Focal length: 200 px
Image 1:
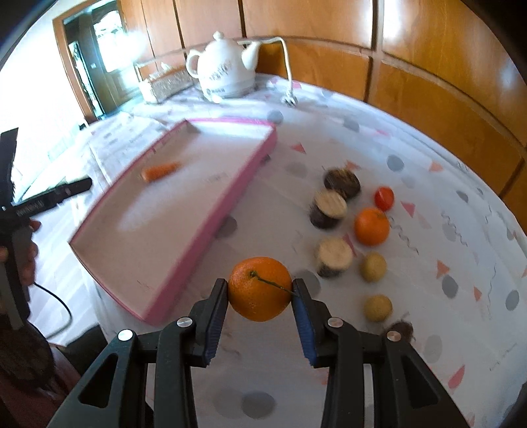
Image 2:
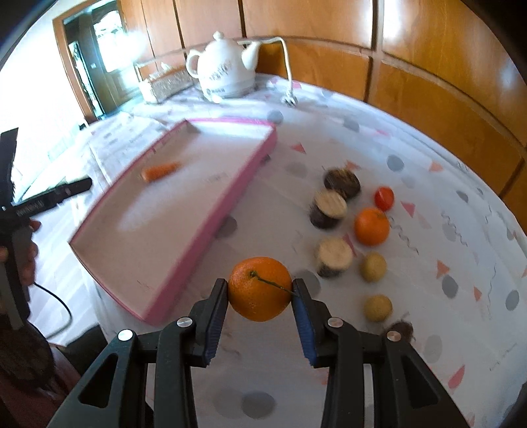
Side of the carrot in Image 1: left.
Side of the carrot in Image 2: left.
